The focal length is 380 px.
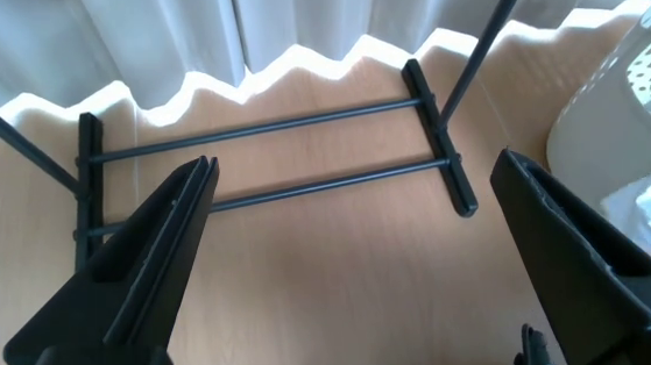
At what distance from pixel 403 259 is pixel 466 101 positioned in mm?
433

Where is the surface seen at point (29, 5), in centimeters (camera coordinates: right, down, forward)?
(-50.7, -30.4, 65.1)

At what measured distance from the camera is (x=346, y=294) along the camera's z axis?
0.721 m

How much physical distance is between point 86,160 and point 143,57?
24.9 centimetres

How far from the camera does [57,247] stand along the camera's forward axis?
0.754 metres

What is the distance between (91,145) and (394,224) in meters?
0.664

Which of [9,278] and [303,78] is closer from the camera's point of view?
[9,278]

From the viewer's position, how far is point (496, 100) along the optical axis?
0.931 m

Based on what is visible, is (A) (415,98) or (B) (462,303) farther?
(A) (415,98)

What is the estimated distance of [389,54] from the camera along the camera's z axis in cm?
96.9

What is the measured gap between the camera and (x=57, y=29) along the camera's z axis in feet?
2.307

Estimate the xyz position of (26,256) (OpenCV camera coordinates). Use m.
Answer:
(-0.588, 0.145, 0.745)

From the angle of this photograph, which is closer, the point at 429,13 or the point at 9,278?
the point at 9,278

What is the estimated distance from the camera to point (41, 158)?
0.642 meters

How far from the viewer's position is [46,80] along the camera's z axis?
0.788m

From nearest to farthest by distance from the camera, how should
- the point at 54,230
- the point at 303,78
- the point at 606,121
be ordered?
1. the point at 606,121
2. the point at 54,230
3. the point at 303,78

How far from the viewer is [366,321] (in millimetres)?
701

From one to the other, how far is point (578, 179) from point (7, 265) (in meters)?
1.127

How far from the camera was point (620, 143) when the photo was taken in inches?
24.37

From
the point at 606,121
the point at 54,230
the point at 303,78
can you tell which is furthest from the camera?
the point at 303,78

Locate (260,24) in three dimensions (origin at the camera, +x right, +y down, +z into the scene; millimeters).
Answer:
(-136, -328, 791)

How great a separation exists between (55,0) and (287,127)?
475 millimetres

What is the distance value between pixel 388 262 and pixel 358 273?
0.064 metres
